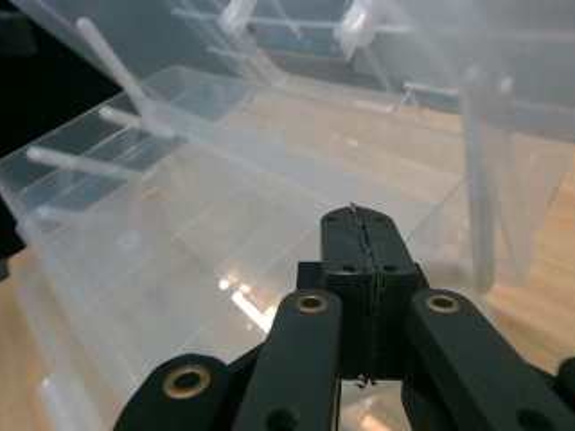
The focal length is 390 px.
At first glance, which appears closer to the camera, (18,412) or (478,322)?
(478,322)

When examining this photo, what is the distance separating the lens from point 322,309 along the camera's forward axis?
0.235 ft

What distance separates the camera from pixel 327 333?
6.6 cm

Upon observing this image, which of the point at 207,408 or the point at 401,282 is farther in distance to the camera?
the point at 401,282

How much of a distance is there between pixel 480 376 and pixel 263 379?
32mm

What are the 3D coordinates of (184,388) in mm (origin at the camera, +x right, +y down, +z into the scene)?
(-16, 27, 61)

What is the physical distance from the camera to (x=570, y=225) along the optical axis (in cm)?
32.2

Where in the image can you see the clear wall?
(212, 223)

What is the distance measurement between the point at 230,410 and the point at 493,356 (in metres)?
0.042

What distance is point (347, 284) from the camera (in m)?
0.082

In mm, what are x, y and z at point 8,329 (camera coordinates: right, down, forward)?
(-294, 121, 438)

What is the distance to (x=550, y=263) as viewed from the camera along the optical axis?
0.991 ft

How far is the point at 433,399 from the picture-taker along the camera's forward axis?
0.223ft

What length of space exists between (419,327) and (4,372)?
0.454m

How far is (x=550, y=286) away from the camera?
0.288 metres

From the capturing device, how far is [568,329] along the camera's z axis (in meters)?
0.262

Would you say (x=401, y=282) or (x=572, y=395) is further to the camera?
(x=401, y=282)

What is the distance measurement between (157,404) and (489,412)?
4.6cm
